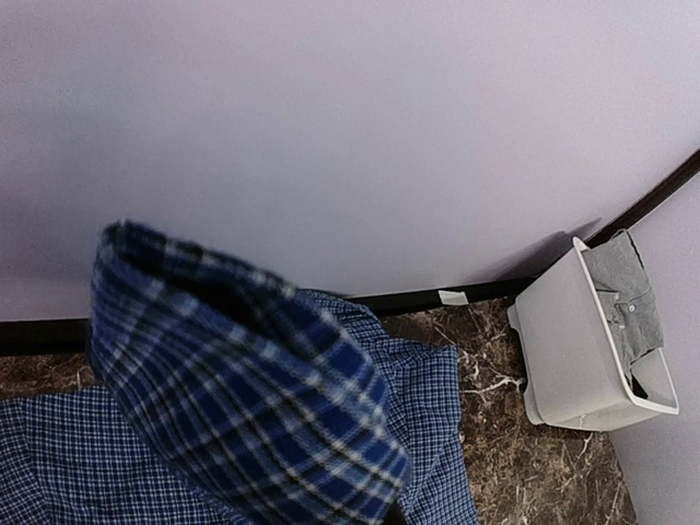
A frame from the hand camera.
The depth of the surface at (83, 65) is 11.6 centimetres.
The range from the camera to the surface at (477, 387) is 46.1 centimetres.
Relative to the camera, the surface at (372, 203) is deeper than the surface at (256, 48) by 14.8 centimetres.
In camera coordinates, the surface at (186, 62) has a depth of 13.9 centimetres.
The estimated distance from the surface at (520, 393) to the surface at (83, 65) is 61.1 centimetres.
